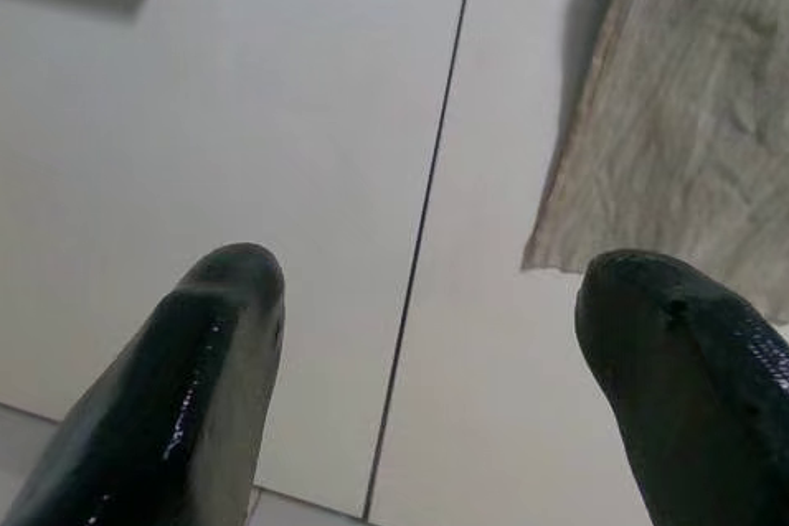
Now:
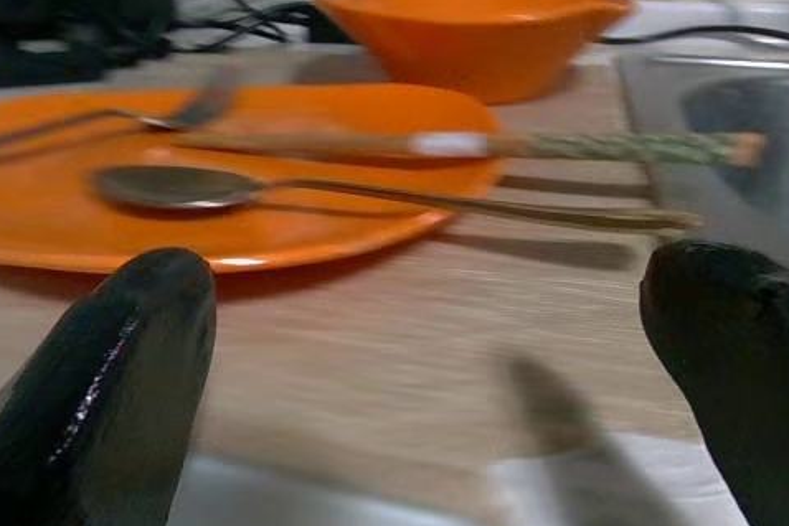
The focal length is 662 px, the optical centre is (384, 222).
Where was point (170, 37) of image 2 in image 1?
out of view
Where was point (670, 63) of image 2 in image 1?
out of view
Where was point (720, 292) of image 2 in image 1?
on the gripper
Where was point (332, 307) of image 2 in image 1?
out of view
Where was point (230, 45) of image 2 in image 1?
out of view
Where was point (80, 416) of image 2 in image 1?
on the gripper
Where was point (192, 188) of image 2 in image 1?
out of view
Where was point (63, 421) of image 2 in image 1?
on the gripper
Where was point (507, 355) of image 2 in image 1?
out of view
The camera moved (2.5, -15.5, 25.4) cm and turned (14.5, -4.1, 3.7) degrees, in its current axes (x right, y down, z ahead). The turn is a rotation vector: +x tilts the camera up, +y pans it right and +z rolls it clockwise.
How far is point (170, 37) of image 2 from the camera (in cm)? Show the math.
In image 1: out of view, so can't triangulate
Estimated depth ≈ 52.9 cm
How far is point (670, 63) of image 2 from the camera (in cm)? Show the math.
In image 1: out of view, so can't triangulate
Estimated depth ≈ 49.9 cm
